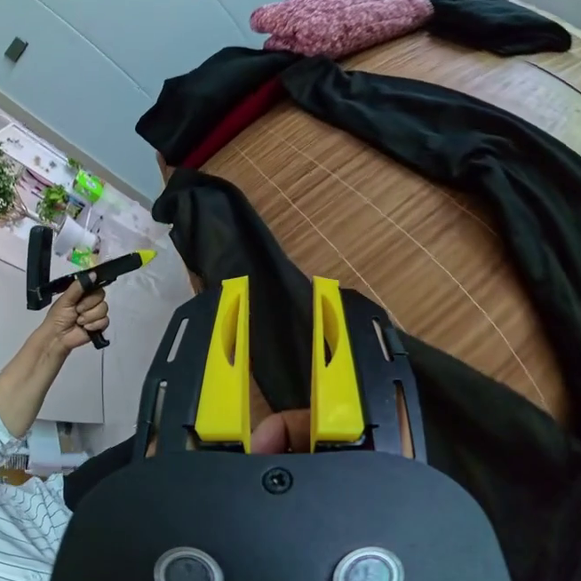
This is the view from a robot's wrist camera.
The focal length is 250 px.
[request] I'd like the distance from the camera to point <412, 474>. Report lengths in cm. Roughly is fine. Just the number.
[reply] 4
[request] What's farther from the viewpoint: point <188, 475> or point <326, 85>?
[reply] point <326, 85>
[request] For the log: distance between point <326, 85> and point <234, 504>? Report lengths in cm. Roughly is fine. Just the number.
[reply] 45
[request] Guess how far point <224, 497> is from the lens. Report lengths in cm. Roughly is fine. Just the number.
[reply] 4
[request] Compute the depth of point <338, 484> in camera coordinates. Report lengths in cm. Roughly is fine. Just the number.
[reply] 4
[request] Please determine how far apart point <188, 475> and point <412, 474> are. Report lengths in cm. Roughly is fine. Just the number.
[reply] 5
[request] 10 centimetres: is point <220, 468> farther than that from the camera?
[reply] No
